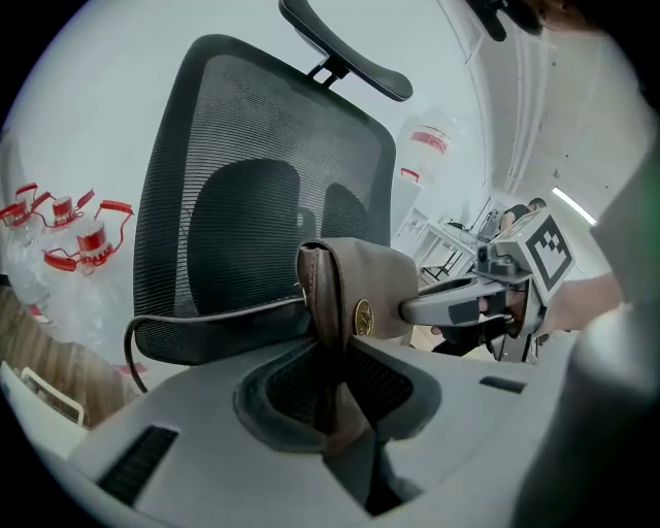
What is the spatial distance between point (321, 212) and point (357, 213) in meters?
0.089

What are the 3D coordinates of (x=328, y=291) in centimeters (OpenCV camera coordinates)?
(-0.2, 1.7, 9.1)

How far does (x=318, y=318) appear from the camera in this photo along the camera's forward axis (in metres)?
0.089

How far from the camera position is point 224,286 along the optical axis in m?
0.159

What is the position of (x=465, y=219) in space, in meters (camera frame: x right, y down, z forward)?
(2.570, -0.828, 2.398)

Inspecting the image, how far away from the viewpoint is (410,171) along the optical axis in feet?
2.240

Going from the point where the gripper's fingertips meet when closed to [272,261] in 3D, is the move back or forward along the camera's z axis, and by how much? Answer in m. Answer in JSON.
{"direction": "forward", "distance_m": 0.090}

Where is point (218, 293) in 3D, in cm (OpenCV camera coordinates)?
(-13.1, 3.6, 15.4)

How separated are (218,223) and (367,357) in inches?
7.51

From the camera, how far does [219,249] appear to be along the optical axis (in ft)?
0.502

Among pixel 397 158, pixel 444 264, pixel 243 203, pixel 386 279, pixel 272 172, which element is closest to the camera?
pixel 386 279

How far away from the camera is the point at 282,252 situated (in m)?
0.207

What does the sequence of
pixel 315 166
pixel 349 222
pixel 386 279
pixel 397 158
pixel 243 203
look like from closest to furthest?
1. pixel 386 279
2. pixel 243 203
3. pixel 315 166
4. pixel 349 222
5. pixel 397 158

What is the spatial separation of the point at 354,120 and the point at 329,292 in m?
0.439

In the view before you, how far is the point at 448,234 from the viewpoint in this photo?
4.464 feet

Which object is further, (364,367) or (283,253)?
(283,253)

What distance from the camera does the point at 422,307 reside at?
135mm

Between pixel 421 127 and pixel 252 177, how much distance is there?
91.0 cm

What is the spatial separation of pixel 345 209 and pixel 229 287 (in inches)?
8.94

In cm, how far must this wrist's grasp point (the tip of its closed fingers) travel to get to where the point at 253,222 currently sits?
16.2

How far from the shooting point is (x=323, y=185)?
24.5 centimetres

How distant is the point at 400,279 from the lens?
0.153 meters

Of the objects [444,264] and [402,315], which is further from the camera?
[444,264]

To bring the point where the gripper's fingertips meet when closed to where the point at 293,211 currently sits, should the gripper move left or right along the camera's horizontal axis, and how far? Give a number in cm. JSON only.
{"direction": "left", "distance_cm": 6.3}

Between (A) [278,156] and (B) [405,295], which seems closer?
(B) [405,295]

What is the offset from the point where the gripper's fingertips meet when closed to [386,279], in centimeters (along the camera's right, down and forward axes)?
(4.3, -3.7, 3.1)

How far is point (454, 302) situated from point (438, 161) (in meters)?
0.861
